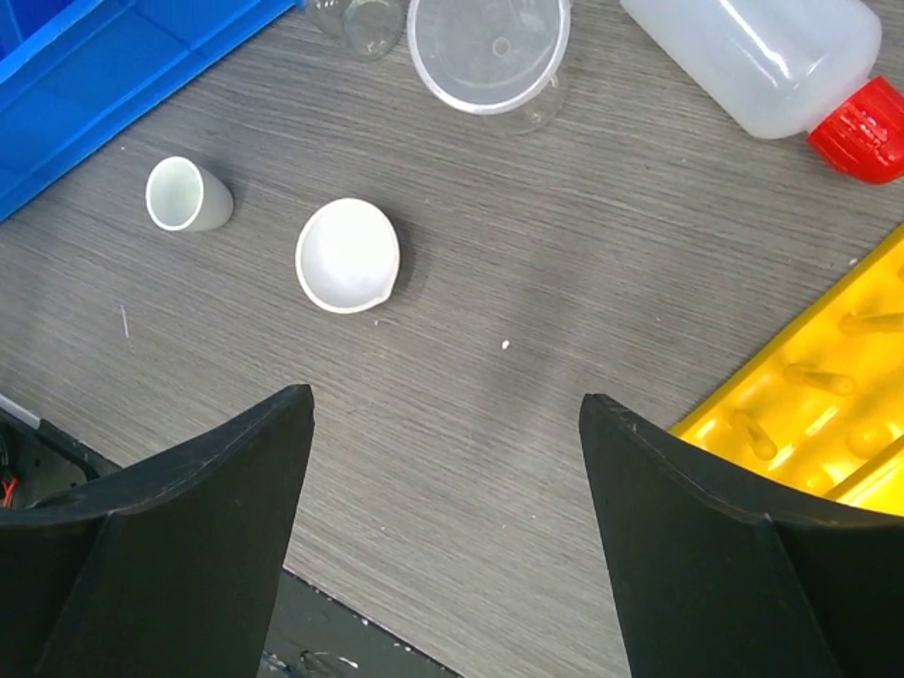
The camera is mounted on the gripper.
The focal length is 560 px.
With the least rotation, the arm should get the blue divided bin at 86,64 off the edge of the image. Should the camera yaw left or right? right
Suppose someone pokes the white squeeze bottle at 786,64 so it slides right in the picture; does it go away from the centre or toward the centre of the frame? away from the centre
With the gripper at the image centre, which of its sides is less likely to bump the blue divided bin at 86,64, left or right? right
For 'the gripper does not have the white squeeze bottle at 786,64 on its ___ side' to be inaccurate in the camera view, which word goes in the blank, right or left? right
